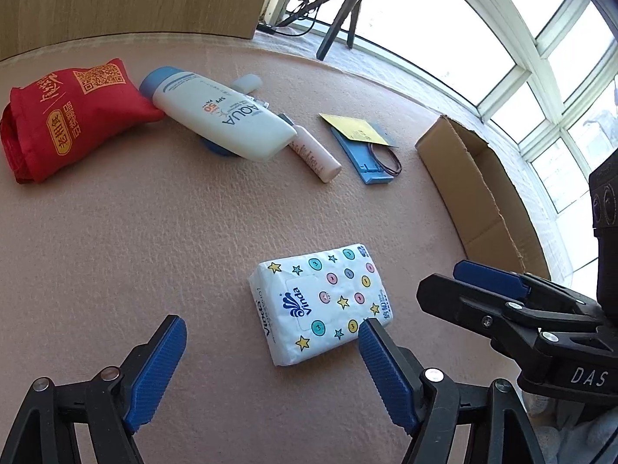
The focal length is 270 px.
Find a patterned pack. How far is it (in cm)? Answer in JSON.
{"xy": [313, 301], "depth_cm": 14.1}
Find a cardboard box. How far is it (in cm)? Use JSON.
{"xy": [489, 215], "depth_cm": 23.5}
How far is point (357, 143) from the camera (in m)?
0.273
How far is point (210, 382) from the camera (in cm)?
13.4
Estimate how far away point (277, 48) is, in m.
0.357
